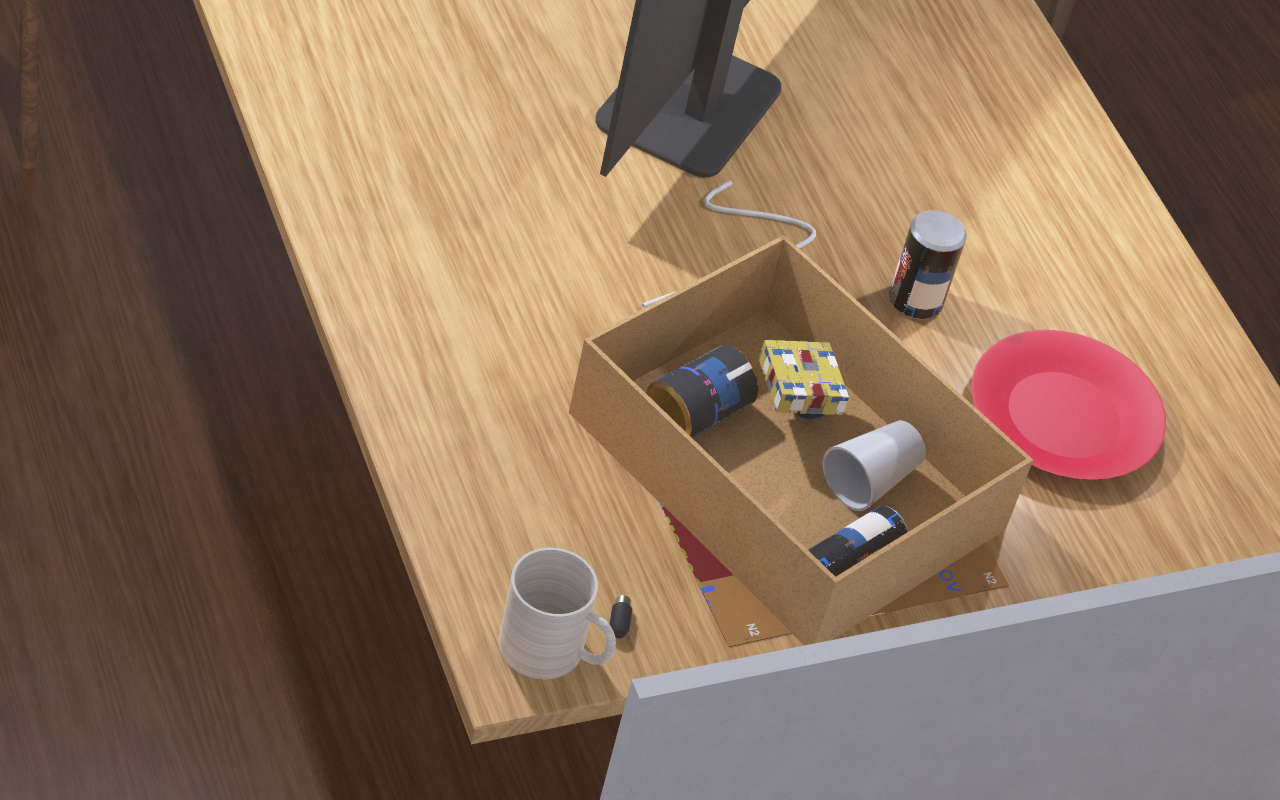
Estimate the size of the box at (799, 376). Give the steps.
True size ≈ 8.5 cm
Edges: (764, 376), (841, 378)
Size in the image = √((841 − 764)² + (378 − 376)²) = 77 px
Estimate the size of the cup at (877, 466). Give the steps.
True size ≈ 11.2 cm
Edges: (829, 486), (924, 448)
Size in the image = √((924 − 829)² + (486 − 448)²) = 102 px
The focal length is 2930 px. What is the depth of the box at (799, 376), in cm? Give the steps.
Depth = focal length × true size ÷ size in the image = 2930 × 8.5 ÷ 77 = 323.4 cm
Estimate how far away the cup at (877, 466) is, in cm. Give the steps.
Depth = focal length × true size ÷ size in the image = 2930 × 11.2 ÷ 102 = 321.7 cm
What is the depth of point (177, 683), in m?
3.965
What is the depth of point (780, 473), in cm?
323.0
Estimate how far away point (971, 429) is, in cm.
319.4
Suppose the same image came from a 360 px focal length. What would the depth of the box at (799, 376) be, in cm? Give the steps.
Depth = focal length × true size ÷ size in the image = 360 × 8.5 ÷ 77 = 39.7 cm
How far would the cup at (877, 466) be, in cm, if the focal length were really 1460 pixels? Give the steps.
Depth = focal length × true size ÷ size in the image = 1460 × 11.2 ÷ 102 = 160.3 cm
